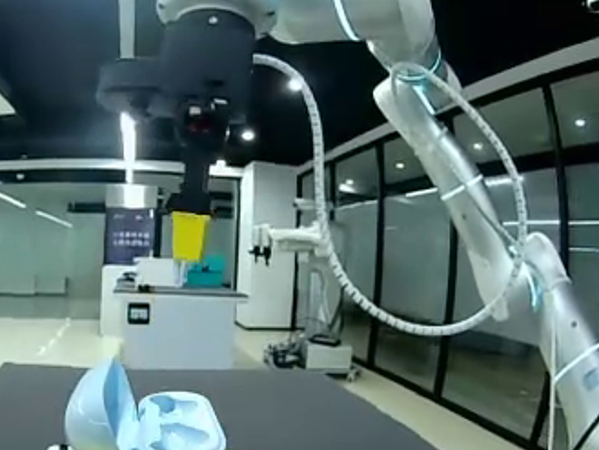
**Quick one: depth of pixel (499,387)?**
The depth is 220.9 centimeters.

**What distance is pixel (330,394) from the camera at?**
It's about 64.0 centimeters away.

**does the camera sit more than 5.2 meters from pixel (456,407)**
No.

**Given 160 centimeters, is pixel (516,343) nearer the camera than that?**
No.

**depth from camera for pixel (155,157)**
494.6 centimeters, roughly.

